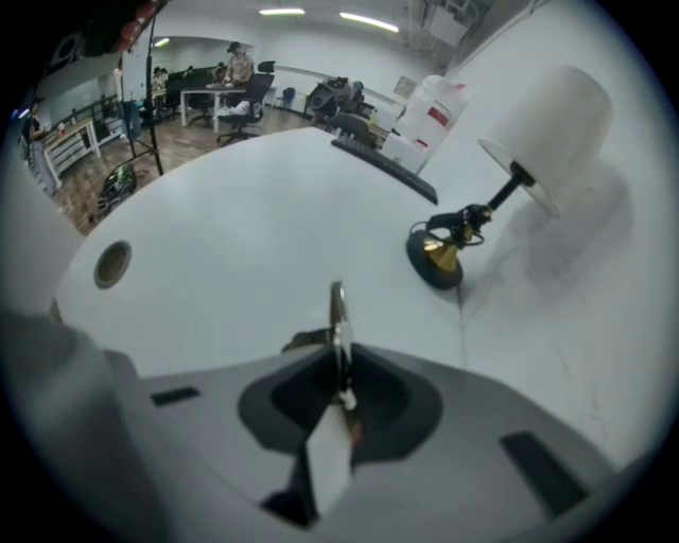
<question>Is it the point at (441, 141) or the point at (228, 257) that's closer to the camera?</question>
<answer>That's the point at (228, 257).</answer>
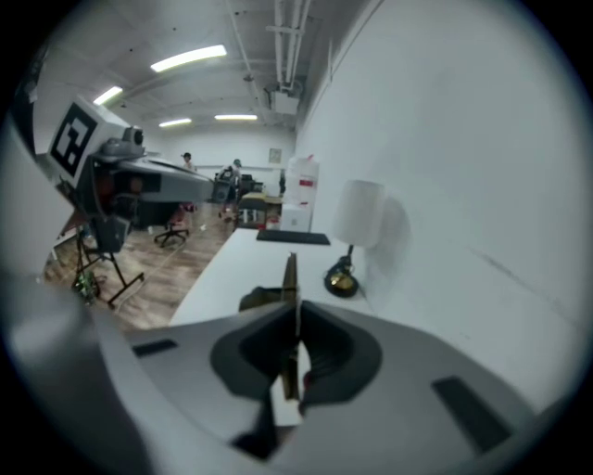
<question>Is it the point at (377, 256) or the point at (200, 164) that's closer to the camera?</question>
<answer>That's the point at (377, 256).</answer>
